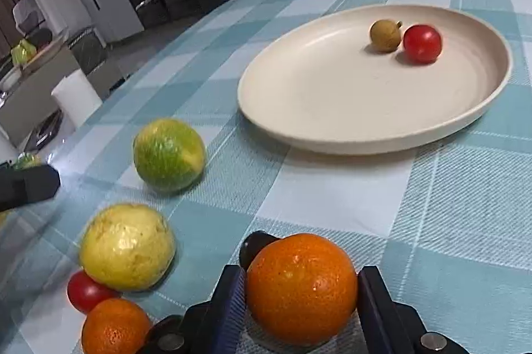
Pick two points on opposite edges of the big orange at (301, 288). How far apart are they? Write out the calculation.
Real size ≈ 4.2 cm
Edge pixels: (301, 233), (301, 348)
Size in the image = 348 − 233 = 115 px
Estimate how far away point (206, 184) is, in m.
0.24
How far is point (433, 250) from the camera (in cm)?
16.4
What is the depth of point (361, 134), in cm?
23.3
